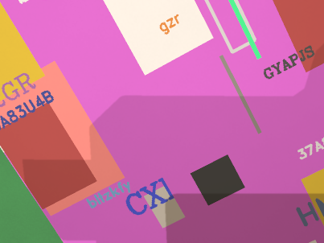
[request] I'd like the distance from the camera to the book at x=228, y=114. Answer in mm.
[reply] ~128 mm
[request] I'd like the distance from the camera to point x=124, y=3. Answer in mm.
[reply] ~126 mm
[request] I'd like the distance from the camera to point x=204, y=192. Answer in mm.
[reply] ~135 mm
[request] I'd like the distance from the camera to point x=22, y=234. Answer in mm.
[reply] ~160 mm
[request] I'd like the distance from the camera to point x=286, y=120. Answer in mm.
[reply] ~126 mm
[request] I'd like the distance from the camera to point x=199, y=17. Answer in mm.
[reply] ~124 mm
